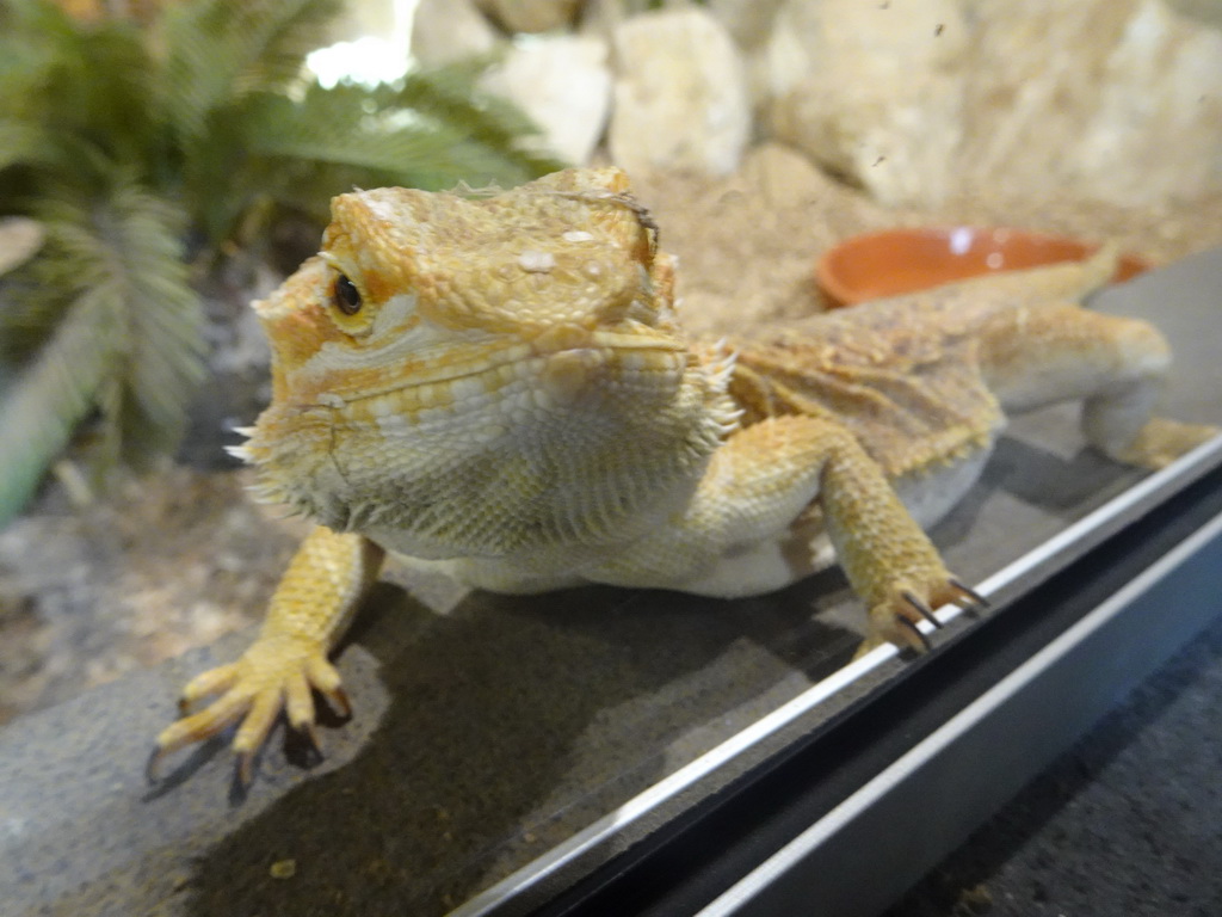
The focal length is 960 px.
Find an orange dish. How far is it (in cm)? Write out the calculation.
Location: (943, 258)
Opposite edges: (815, 270), (1140, 258)
Span in the image = √((1140 - 815)² + (270 - 258)²) = 325 px
Real span ≈ 14.2 cm
Depth = focal length · real span / span in the image = 960 · 14.2 / 325 = 41.9 cm
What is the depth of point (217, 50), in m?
0.337
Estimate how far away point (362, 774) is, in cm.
19.0
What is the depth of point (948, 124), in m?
0.389
